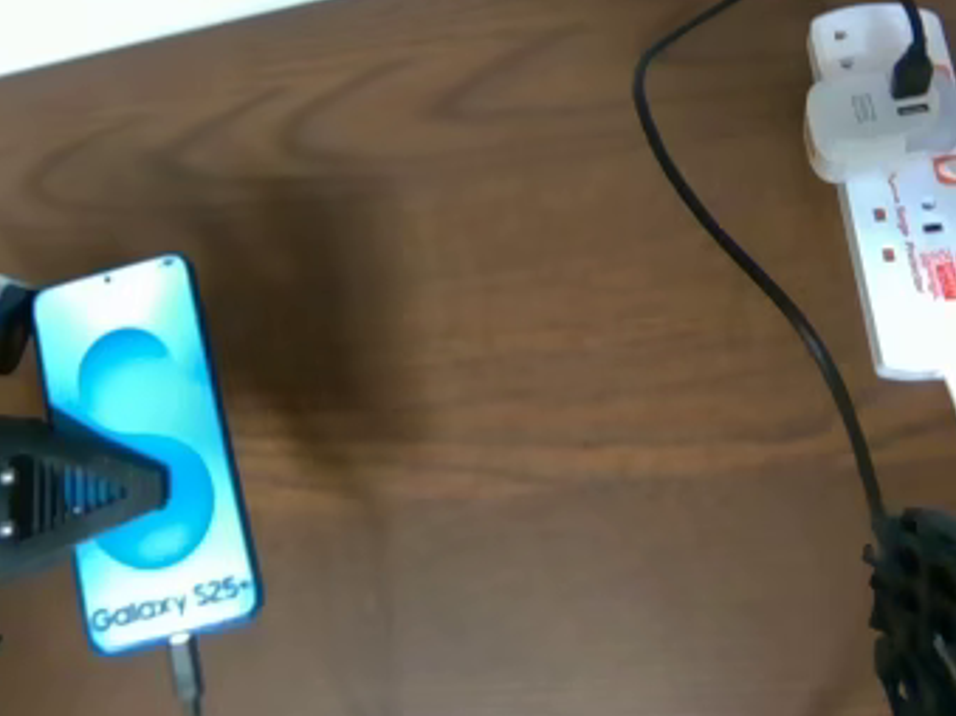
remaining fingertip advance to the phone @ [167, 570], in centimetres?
21.8
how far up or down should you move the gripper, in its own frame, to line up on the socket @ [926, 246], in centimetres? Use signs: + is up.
-10.1
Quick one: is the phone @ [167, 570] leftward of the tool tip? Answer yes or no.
Yes.
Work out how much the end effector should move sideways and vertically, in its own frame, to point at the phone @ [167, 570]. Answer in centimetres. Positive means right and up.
[-9.4, -19.2]
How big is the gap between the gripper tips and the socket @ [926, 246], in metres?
0.447
